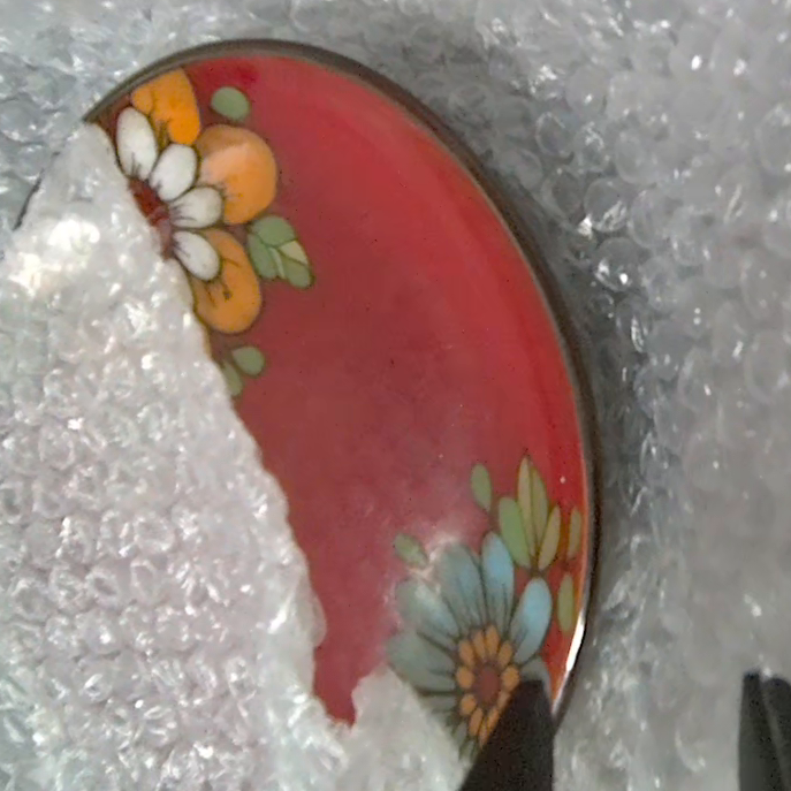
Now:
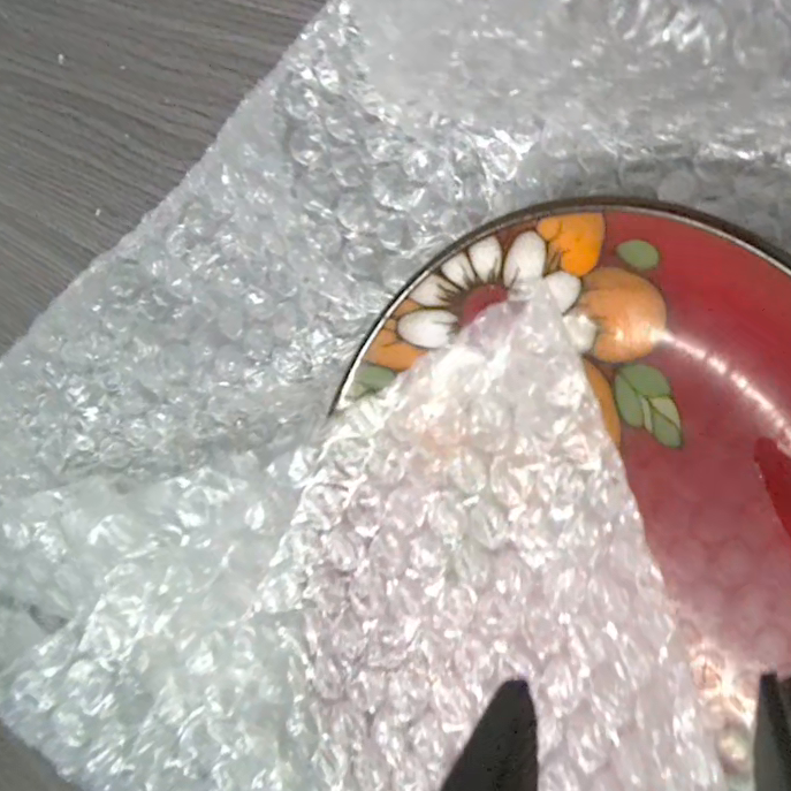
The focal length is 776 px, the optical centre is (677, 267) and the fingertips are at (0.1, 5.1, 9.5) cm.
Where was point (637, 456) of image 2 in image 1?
[278, 306]
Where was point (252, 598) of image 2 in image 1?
out of view
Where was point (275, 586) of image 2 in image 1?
out of view
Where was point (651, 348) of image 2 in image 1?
[271, 198]
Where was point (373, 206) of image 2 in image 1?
[4, 143]
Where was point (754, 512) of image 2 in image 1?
[381, 324]
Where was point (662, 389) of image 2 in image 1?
[288, 235]
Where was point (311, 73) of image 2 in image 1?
out of view
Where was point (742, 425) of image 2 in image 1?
[354, 243]
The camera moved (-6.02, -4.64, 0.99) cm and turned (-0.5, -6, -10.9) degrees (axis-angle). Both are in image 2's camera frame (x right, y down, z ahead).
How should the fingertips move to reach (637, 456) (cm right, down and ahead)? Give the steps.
Match in image 1: (278, 306)
Lens distortion: small
Without the rotation = (278, 306) rotated by (0.5, 6, 10.9) degrees = (376, 232)
Disparity in x = 376 - 637 = -261 px
Pixels from centre = 376 - 677 = -301 px
Depth = (focal length · move right - pixels from centre · move ahead) / disparity = (776 · (-6.02) - (-301) · 0.99) / (-261) = (-4671.52 - (-297.99)) / (-261) = -4373.53 / (-261) = 16.8 cm
Right of the camera ≈ -0.9 cm
Down from the camera ≈ 3.8 cm
From the fingertips = (right, down, depth) - fingertips = (-0.9, 3.8, 16.8) - (0.1, 5.1, 9.5) = (-1.0, -1.3, 7.3) cm
Between the fingers? no
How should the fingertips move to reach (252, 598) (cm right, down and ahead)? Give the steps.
Match in image 1: out of view, so can't triangulate
Depth by eye ≈ 17.4 cm
Right of the camera ≈ -9.5 cm
Down from the camera ≈ 6.9 cm
From the fingertips = (right, down, depth) - fingertips = (-9.5, 6.9, 17.4) - (0.1, 5.1, 9.5) = (-9.6, 1.8, 7.9) cm
Between the fingers? no
